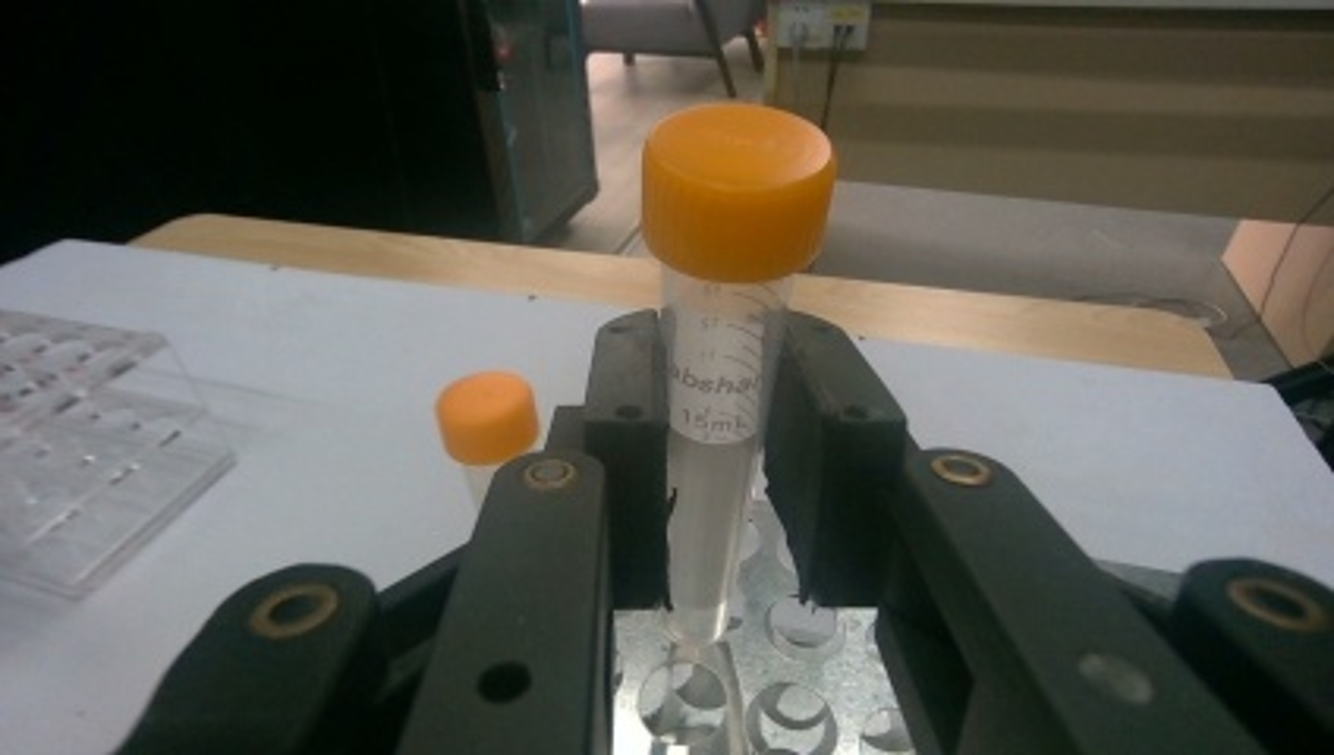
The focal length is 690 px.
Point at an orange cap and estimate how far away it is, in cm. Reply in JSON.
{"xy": [737, 158], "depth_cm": 6.3}
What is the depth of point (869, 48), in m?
1.318
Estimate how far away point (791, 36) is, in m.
1.348
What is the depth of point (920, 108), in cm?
134.8
